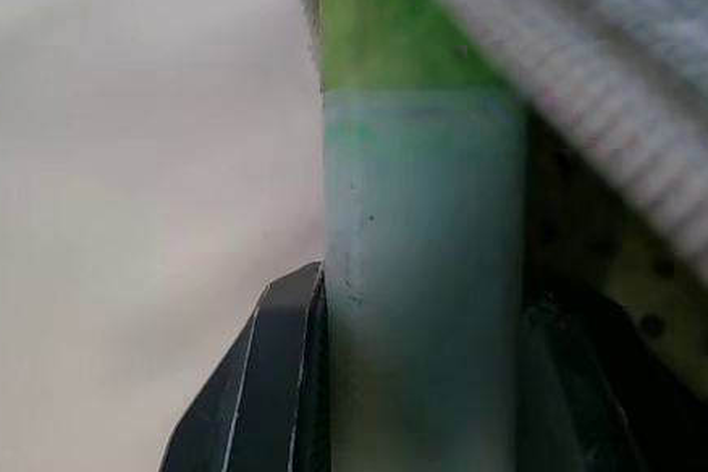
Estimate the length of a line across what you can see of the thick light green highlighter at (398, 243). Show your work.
Physical span ≈ 2.4 cm
Opposite edges: (329, 246), (523, 240)
Apparent span = sqrt((523 - 329)^2 + (246 - 240)^2) = 194 px
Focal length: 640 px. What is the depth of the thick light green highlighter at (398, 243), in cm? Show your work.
Depth = focal length * physical span / apparent span = 640 * 2.4 / 194 = 7.9 cm
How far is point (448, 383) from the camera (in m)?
0.08
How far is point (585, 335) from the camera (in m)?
0.07
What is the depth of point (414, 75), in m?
0.07
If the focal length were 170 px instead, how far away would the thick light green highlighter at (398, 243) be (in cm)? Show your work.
Depth = focal length * physical span / apparent span = 170 * 2.4 / 194 = 2.1 cm
